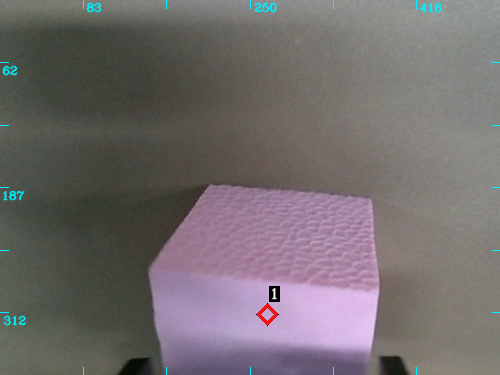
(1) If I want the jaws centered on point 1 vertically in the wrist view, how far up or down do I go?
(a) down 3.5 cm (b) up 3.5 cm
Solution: b
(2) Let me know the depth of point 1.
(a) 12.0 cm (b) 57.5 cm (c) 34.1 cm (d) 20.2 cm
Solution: a
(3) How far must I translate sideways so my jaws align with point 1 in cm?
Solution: Right 0.3 cm.
